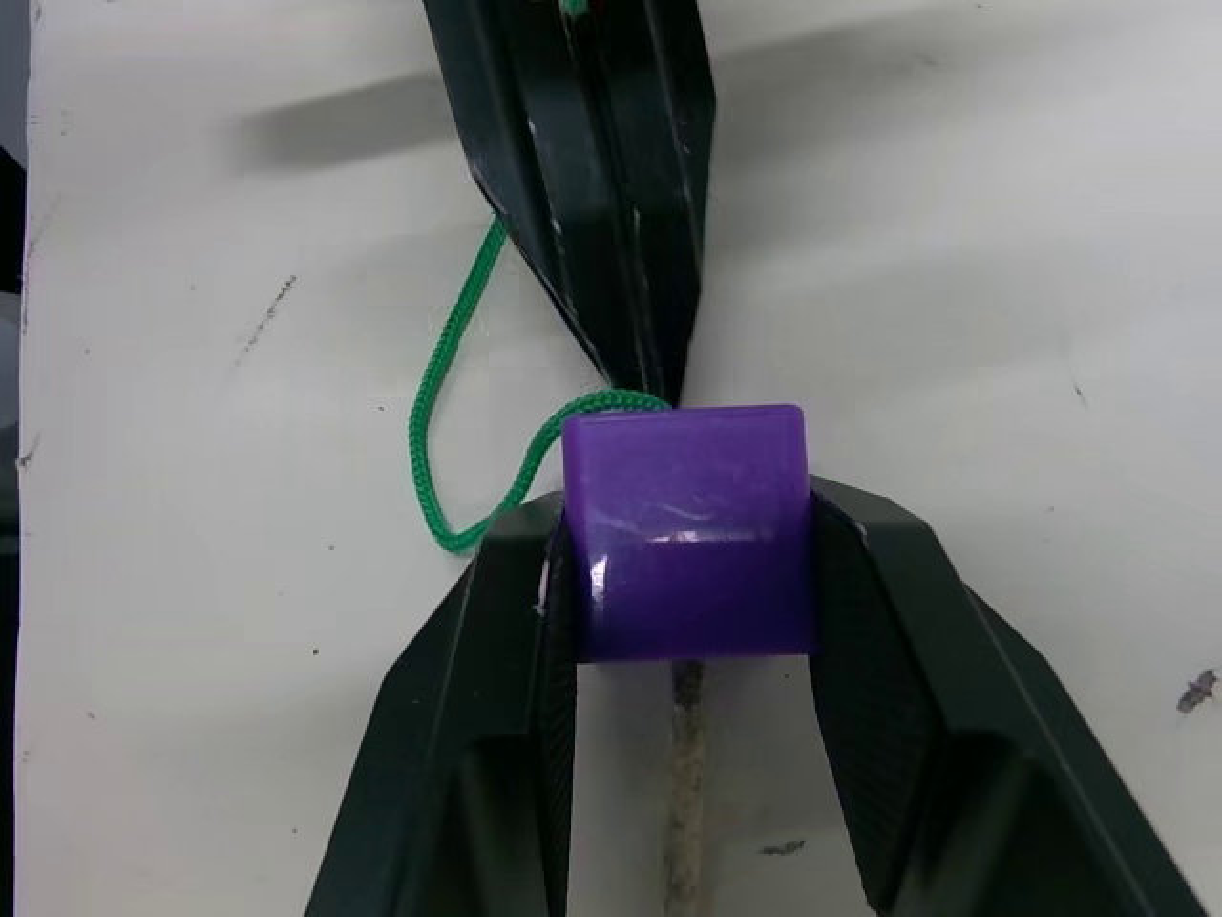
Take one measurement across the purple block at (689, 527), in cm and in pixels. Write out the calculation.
Real span ≈ 2.8 cm
Endpoints: (683, 410), (696, 658)
Apparent span = √((696 − 683)² + (658 − 410)²) = 248 px
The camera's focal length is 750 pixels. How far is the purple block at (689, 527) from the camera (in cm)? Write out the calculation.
Depth = focal length × real span ÷ apparent span = 750 × 2.8 ÷ 248 = 8.5 cm
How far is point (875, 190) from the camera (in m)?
0.12
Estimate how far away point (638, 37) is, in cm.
9.0
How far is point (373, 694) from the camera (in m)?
0.10
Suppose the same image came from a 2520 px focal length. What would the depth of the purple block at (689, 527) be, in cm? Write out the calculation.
Depth = focal length × real span ÷ apparent span = 2520 × 2.8 ÷ 248 = 28.5 cm
